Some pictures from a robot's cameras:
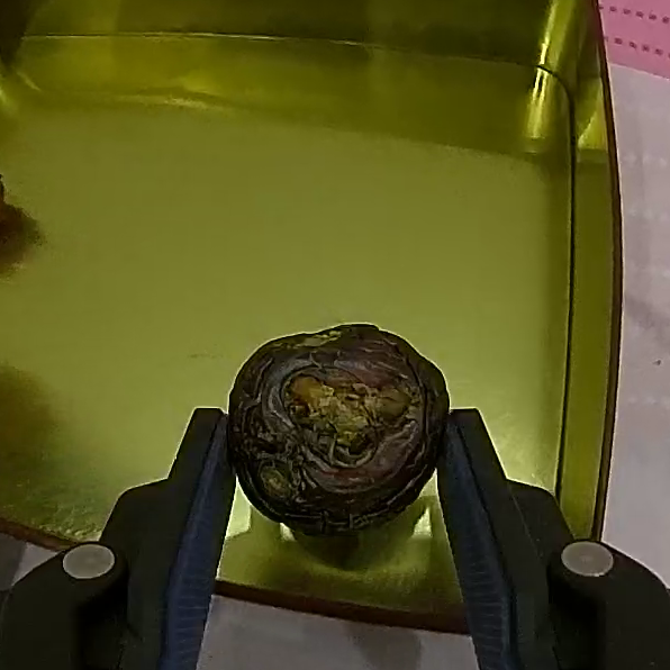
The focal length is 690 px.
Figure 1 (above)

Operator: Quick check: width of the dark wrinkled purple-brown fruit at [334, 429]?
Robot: roughly 1.4 in
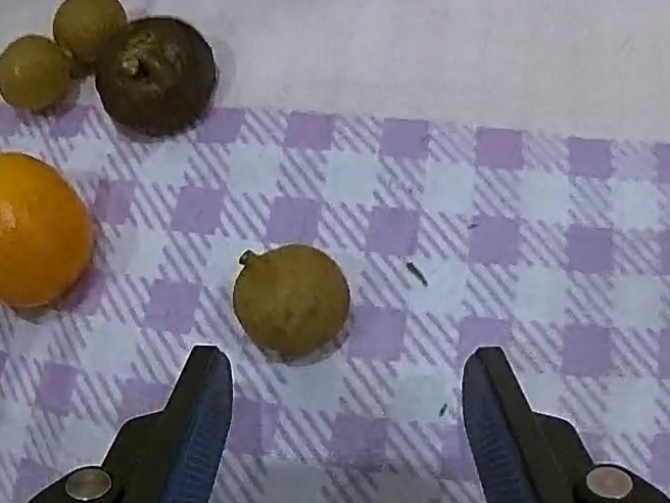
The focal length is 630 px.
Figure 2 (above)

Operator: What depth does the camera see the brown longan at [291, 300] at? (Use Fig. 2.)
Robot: I'd say 5.2 in.
